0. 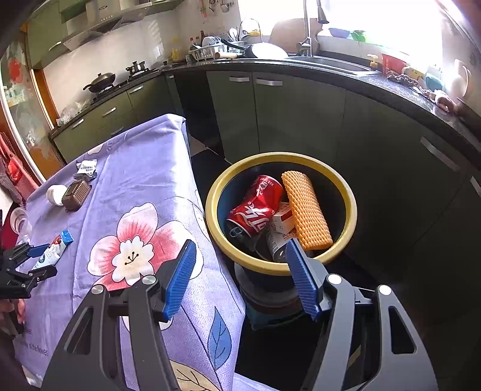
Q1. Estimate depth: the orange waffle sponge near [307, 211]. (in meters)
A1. 0.272 metres

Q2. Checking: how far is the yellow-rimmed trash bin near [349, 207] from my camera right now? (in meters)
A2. 0.240 metres

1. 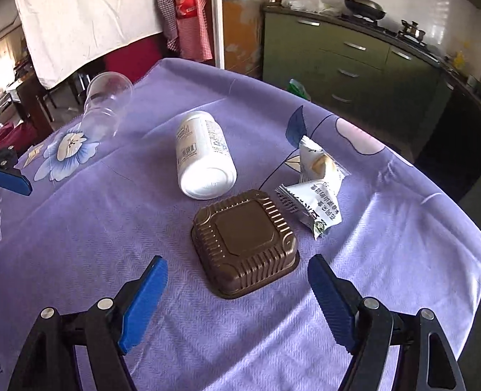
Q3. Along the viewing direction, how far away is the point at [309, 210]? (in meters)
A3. 0.150 metres

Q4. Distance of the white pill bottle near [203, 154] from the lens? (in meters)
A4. 0.160 metres

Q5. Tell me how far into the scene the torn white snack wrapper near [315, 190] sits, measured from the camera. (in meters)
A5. 0.151 metres

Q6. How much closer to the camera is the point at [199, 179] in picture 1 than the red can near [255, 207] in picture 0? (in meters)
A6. 0.127 metres

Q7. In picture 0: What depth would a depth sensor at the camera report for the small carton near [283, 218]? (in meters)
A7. 0.296 metres

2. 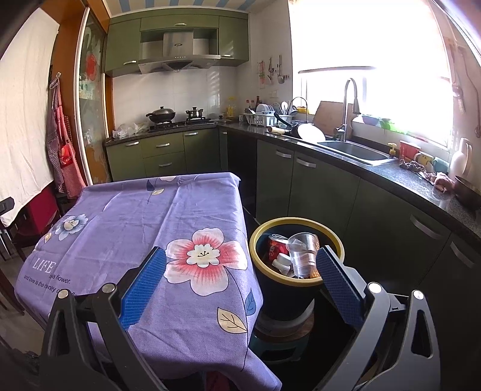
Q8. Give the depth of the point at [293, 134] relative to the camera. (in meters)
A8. 1.070 metres

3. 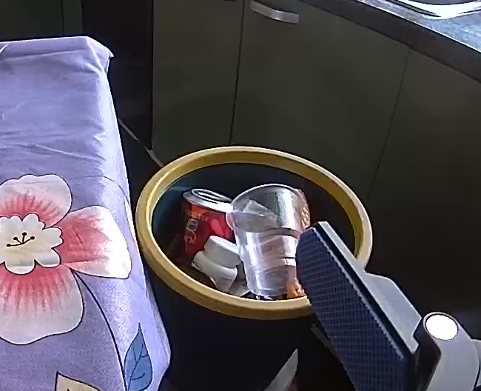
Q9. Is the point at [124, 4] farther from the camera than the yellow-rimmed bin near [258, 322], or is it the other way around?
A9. the point at [124, 4]

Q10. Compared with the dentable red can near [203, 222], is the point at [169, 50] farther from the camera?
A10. yes

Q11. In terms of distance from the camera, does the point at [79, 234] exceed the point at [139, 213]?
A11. no

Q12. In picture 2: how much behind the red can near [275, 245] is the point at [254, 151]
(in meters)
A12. 0.832 metres

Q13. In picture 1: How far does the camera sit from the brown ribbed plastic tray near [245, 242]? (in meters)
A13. 0.132 metres

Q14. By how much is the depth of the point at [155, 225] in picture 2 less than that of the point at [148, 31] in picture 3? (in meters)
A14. 0.849 metres

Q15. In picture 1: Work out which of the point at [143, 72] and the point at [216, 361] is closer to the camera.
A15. the point at [216, 361]

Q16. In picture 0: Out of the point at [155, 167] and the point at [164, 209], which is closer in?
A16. the point at [164, 209]

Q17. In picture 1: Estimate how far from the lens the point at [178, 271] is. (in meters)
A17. 0.146 metres

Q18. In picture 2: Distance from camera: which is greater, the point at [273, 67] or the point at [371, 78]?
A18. the point at [273, 67]

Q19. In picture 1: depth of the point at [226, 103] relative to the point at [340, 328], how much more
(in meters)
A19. 0.214 metres

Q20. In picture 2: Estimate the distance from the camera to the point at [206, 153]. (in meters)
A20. 2.019 metres

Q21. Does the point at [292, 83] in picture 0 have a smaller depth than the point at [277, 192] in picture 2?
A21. yes

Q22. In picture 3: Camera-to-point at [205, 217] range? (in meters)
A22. 0.471 metres

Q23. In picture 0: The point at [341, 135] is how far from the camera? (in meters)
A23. 0.478 metres

